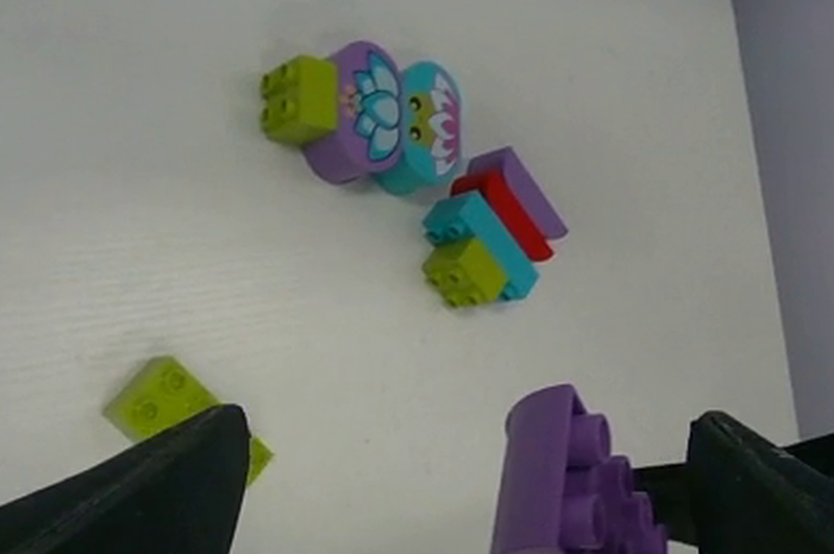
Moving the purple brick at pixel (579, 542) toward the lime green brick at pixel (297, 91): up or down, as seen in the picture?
up
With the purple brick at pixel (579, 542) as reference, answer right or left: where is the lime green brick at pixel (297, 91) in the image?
left
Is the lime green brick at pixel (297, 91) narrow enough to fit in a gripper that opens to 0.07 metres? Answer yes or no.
Yes
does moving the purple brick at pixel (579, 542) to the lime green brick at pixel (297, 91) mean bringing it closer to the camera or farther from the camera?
farther
